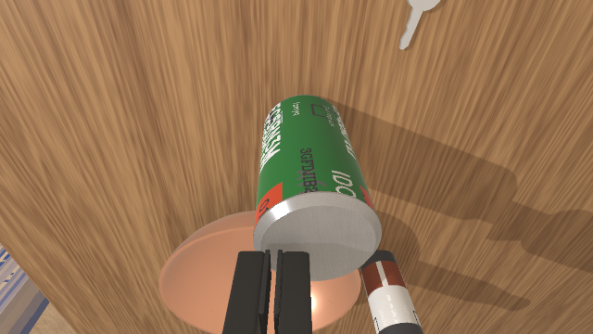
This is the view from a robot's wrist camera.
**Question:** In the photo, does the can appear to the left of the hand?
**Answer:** No.

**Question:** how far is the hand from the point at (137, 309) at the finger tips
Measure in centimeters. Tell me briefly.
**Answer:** The point at (137, 309) is 35.9 cm away.

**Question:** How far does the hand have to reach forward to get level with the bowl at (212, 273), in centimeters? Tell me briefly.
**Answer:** The bowl is 11.1 cm ahead.

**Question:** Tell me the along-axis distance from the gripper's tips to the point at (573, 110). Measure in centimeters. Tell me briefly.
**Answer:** 14.1 cm.

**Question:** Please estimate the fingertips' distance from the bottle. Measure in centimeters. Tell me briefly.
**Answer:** 20.8 cm.

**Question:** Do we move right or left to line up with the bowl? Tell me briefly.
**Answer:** I'm going with left.

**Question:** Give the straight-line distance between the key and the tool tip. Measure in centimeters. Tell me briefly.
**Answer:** 18.0 cm.

